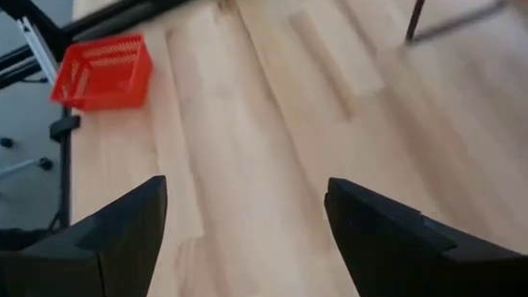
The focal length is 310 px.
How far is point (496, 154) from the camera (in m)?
0.322
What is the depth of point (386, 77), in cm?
39.5
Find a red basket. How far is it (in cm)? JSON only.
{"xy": [104, 73], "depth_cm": 55.6}
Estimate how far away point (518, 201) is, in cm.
30.0
